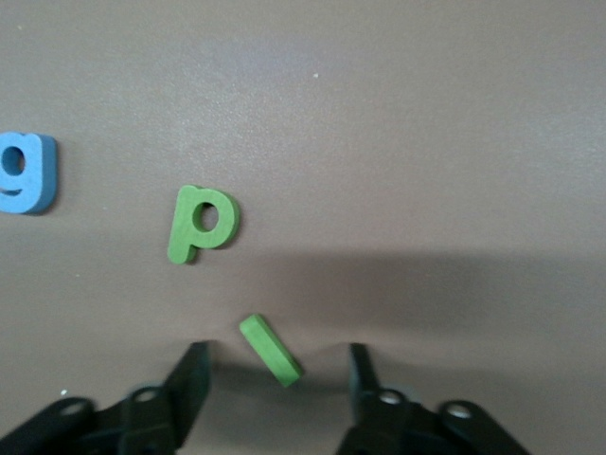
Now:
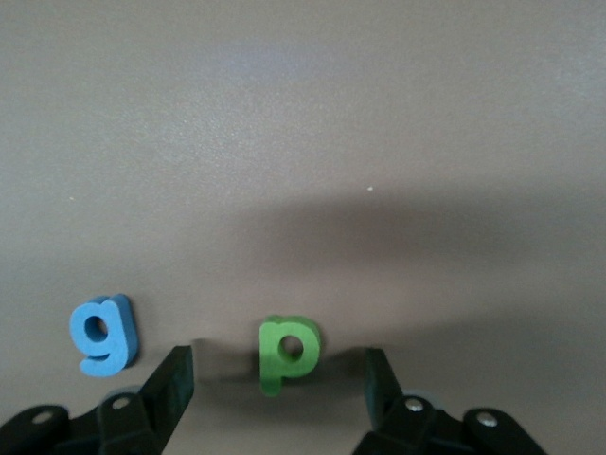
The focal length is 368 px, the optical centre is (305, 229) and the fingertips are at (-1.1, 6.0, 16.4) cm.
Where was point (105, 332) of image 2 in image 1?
[22, 167]
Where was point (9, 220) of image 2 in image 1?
out of view
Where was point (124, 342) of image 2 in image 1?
[40, 181]
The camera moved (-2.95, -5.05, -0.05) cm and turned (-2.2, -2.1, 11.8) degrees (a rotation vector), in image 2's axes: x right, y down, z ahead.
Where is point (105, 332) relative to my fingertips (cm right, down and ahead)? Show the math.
Match in image 1: (22, 167)
Lens distortion: small
With the camera's turn undone = (22, 167) rotated by (2.2, 2.1, -11.8) degrees = (34, 211)
Shift in y = 211 - 332 = -121 px
Pixels from centre = 211 - 229 = -18 px
Depth = (focal length · move down - pixels from centre · move ahead) / shift = (368 · (-5.05) - (-18) · (-0.05)) / (-121) = (-1858.4 - 0.9) / (-121) = -1859.3 / (-121) = 15.4 cm
Right of the camera ≈ -8.5 cm
Down from the camera ≈ 4.4 cm
Offset = (right, down, depth) - fingertips = (-8.5, 4.4, 15.4) - (-1.1, 6.0, 16.4) = (-7.4, -1.6, -1.0) cm
Would closing now pinch that exact spot? no
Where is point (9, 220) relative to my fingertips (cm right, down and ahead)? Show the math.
Match in image 1: out of view, so can't triangulate
Depth ≈ 15.8 cm
Right of the camera ≈ -12.9 cm
Down from the camera ≈ -0.4 cm
Offset = (right, down, depth) - fingertips = (-12.9, -0.4, 15.8) - (-1.1, 6.0, 16.4) = (-11.8, -6.4, -0.6) cm
Would closing now pinch that exact spot? no
